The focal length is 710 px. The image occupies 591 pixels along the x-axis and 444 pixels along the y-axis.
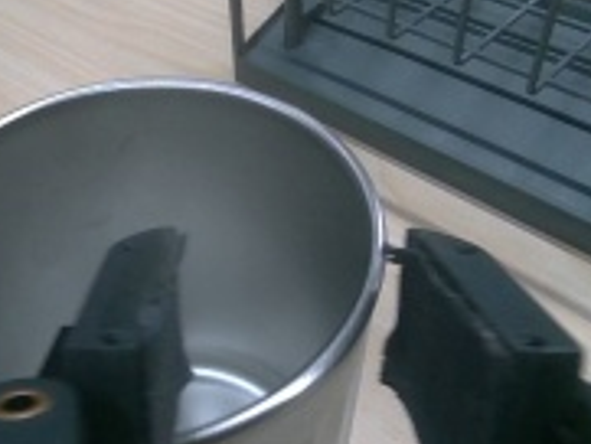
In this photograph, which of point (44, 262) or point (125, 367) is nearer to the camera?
point (125, 367)

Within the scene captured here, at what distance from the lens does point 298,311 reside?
167 mm

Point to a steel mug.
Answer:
[187, 220]

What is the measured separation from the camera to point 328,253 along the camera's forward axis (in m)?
0.148

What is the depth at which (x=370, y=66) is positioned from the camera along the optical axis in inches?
11.40

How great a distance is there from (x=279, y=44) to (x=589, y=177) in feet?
0.438

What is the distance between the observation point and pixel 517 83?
0.891 ft

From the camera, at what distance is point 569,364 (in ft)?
0.237

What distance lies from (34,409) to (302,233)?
9.3 centimetres

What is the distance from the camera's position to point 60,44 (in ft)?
1.125

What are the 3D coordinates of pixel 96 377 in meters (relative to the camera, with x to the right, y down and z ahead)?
(-0.020, 0.015, 0.069)

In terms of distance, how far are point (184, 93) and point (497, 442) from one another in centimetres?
9.6

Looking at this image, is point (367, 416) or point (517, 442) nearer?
point (517, 442)

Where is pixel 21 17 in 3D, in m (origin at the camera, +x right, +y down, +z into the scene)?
(-0.144, -0.107, 0.362)

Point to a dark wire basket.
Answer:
[579,89]

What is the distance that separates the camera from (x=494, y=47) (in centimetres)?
28.1

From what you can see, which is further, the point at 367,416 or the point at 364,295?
the point at 367,416

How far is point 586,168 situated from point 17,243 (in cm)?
18.8

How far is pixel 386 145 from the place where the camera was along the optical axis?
28.0 centimetres
